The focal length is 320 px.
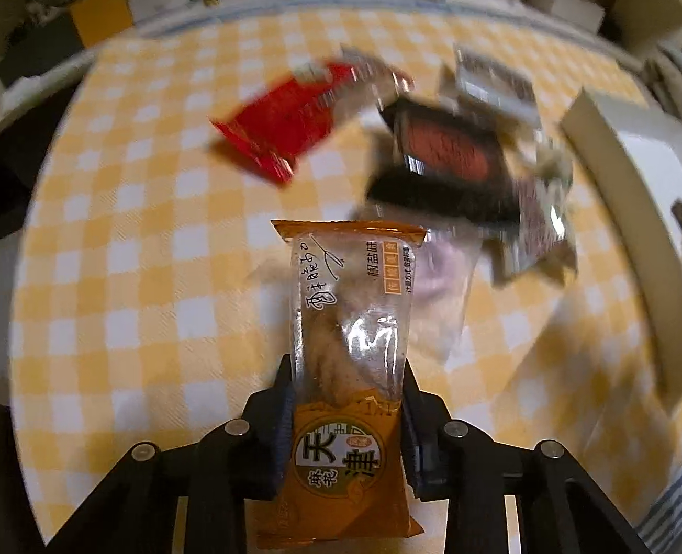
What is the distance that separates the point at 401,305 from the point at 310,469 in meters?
0.058

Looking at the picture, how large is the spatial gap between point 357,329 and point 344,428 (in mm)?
30

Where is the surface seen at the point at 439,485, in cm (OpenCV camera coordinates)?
(2.4, 5.0, 6.4)

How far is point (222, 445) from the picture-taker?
0.225 feet

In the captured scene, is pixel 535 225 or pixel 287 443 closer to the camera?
pixel 287 443

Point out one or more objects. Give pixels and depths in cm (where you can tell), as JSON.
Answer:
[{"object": "yellow-checked table", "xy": [133, 232]}, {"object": "orange snack packet", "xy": [348, 337], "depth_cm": 9.9}]

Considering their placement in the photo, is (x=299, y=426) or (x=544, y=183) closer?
(x=299, y=426)

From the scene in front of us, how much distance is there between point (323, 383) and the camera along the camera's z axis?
0.096m

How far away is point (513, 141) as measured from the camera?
0.213 meters

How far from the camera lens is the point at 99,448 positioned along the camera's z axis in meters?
0.122

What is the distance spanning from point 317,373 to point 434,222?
105mm

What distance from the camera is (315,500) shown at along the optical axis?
8.3 centimetres

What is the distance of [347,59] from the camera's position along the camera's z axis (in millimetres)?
196

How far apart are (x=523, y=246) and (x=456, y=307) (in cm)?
5.2

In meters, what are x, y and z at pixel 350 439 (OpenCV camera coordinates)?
(0.003, 0.048, 0.089)

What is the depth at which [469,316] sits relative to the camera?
16.5 cm

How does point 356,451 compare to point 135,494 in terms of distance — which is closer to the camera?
point 135,494

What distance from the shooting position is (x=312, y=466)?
8.7 centimetres
